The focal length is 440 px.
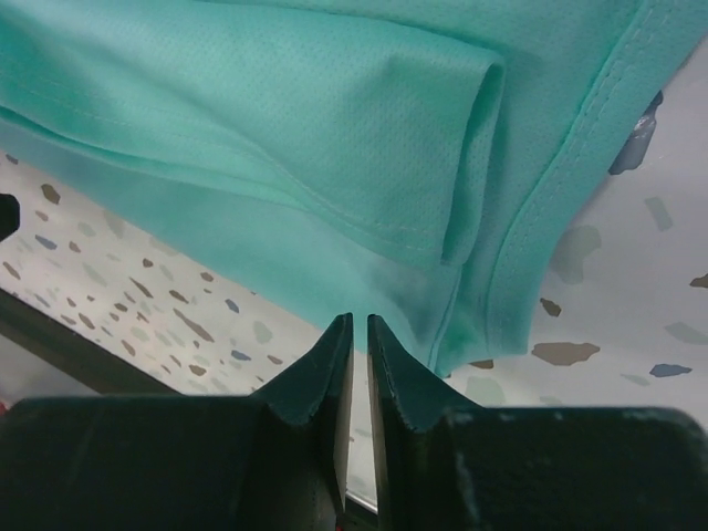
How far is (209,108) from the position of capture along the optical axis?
114mm

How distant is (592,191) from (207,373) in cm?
27.7

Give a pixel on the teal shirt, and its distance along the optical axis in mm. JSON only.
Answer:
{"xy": [278, 111], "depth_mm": 103}

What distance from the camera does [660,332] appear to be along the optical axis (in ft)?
0.44

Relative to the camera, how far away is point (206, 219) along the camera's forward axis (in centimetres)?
17.7

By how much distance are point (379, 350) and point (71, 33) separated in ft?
0.40

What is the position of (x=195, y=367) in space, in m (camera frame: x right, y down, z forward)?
(-0.121, 0.069, 0.313)

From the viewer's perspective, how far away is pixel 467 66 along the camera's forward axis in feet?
0.28

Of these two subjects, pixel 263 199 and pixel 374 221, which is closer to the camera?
pixel 374 221

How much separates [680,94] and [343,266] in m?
0.11

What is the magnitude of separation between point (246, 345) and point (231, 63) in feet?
0.60

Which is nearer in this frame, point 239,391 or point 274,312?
point 274,312

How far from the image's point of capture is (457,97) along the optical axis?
9.1cm

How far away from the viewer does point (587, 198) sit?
0.366 feet

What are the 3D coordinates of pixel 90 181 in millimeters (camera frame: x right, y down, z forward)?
(-124, -41, 196)

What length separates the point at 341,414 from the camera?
82 millimetres

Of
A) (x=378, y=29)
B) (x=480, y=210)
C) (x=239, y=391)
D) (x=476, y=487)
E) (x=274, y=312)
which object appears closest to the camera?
(x=476, y=487)

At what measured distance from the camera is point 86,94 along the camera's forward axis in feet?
0.46
